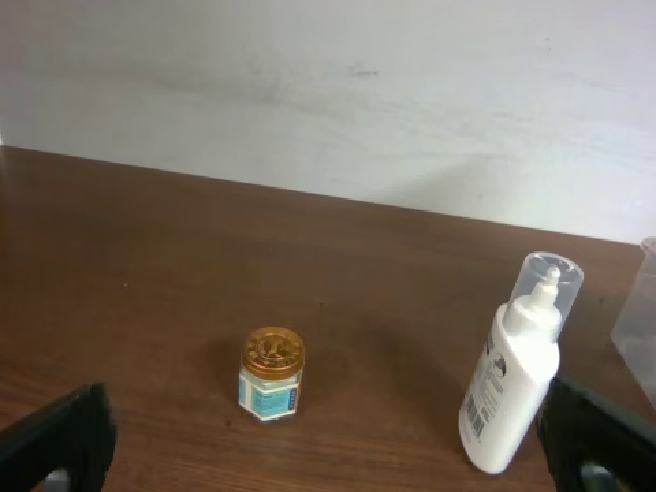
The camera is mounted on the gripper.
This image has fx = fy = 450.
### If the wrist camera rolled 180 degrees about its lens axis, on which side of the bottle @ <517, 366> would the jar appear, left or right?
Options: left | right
right

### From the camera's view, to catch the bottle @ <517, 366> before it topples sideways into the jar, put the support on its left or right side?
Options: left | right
left

